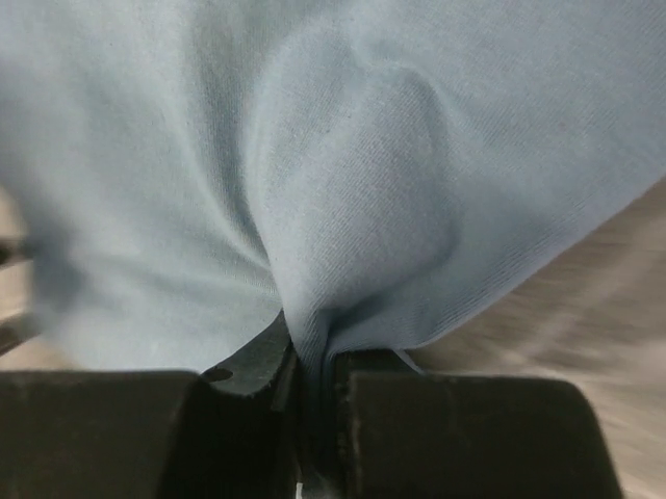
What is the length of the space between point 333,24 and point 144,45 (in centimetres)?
6.7

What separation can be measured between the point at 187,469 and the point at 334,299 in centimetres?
6.5

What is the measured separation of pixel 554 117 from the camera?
0.090 meters

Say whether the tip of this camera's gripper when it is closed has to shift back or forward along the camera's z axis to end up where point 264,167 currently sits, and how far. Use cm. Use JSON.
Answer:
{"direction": "back", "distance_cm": 3.4}

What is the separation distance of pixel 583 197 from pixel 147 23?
0.134m

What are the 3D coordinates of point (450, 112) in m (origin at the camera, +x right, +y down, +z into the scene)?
(0.026, -0.032, 0.097)

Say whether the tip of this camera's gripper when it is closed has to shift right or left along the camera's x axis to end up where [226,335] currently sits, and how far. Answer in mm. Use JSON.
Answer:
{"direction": "left", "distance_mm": 43}

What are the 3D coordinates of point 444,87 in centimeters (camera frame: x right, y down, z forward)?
(2.4, -3.8, 9.6)

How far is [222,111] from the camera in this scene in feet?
0.407

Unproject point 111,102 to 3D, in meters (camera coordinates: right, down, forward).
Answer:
(-0.085, -0.053, 0.149)

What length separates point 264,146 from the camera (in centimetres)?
11.6

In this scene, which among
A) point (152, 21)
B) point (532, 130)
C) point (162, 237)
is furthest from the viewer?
point (162, 237)

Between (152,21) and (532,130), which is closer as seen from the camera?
(532,130)

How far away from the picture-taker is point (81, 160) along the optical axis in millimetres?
166

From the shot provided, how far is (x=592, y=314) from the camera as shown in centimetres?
11.7

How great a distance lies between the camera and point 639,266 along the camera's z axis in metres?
0.105

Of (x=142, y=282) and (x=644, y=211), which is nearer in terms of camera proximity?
(x=644, y=211)

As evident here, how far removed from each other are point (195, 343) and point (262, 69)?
0.121m

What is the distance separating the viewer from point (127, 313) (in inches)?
7.58

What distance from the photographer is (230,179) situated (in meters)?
0.132

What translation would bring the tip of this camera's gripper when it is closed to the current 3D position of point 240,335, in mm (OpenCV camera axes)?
(-36, 17, 17)

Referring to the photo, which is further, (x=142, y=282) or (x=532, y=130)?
(x=142, y=282)

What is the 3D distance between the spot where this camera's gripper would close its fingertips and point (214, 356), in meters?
0.064

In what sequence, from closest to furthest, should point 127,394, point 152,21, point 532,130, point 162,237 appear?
point 127,394, point 532,130, point 152,21, point 162,237

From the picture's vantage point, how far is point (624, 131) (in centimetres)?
8.7

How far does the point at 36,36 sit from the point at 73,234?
8.1cm

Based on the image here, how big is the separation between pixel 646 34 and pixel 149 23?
131 millimetres
